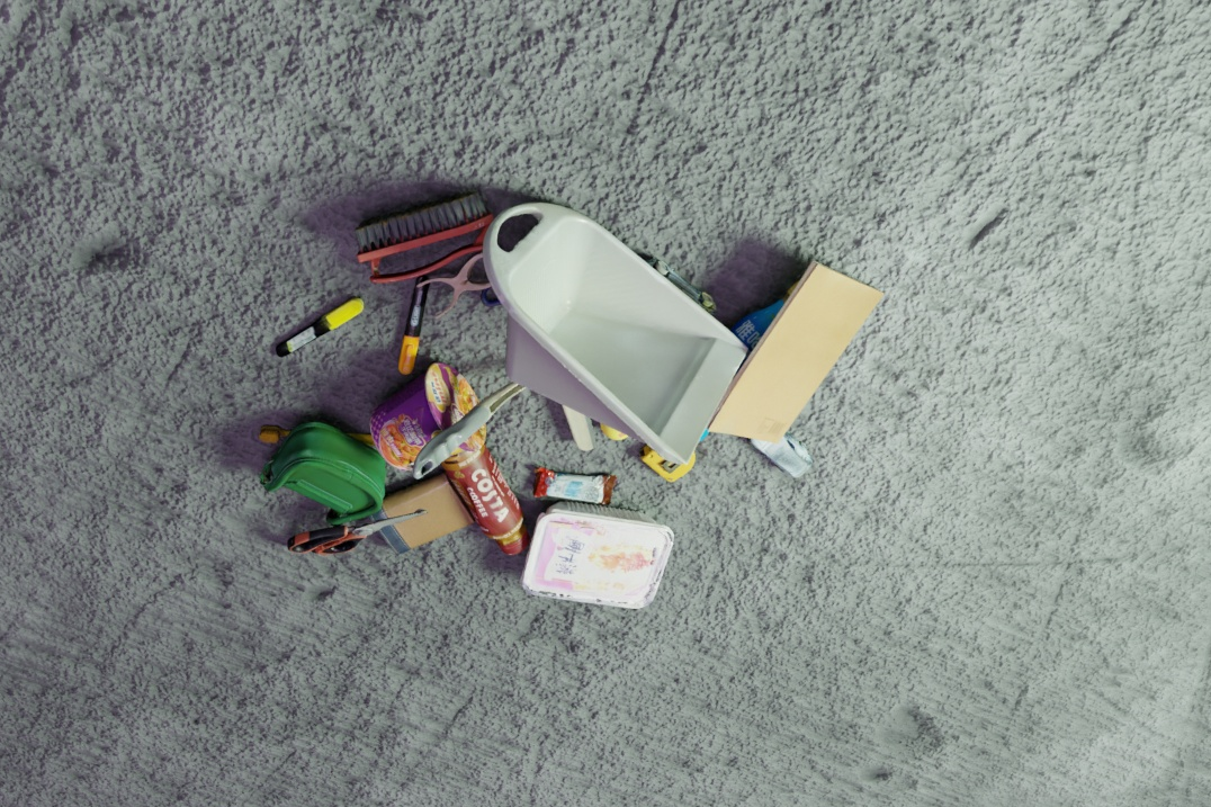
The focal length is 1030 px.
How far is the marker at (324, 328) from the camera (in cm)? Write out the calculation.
Edge pixels: (276, 353), (363, 301)
Physical size across the line of sight ~ 11.5 cm
Size in the image = sqrt((363 - 276)**2 + (353 - 301)**2) = 101 px
Depth = focal length * physical size / size in the image = 1030 * 11.5 / 101 = 117.3 cm
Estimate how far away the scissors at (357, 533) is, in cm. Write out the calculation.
Edge pixels: (286, 541), (423, 514)
Physical size across the line of sight ~ 17.1 cm
Size in the image = sqrt((423 - 286)**2 + (541 - 514)**2) = 140 px
Depth = focal length * physical size / size in the image = 1030 * 17.1 / 140 = 125.8 cm
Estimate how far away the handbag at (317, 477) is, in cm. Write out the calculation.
Edge pixels: (277, 446), (383, 501)
Physical size across the line of sight ~ 14.2 cm
Size in the image = sqrt((383 - 277)**2 + (501 - 446)**2) = 119 px
Depth = focal length * physical size / size in the image = 1030 * 14.2 / 119 = 122.9 cm
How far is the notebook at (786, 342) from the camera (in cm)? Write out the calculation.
Edge pixels: (849, 277), (735, 436)
Physical size across the line of sight ~ 21.6 cm
Size in the image = sqrt((849 - 735)**2 + (436 - 277)**2) = 196 px
Depth = focal length * physical size / size in the image = 1030 * 21.6 / 196 = 113.5 cm
